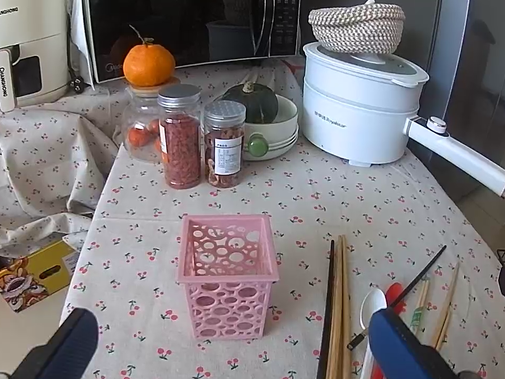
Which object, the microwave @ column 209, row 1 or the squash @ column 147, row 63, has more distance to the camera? The microwave
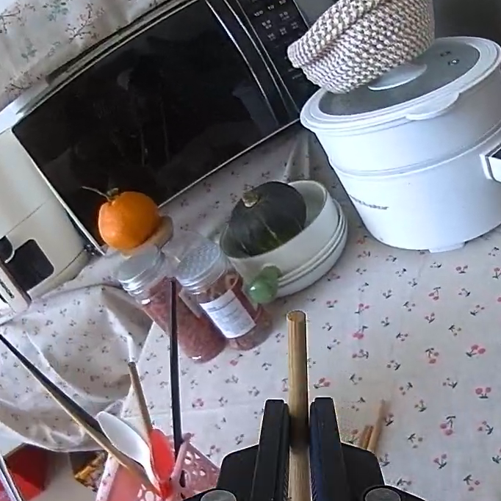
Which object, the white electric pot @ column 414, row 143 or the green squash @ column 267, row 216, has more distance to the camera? The green squash
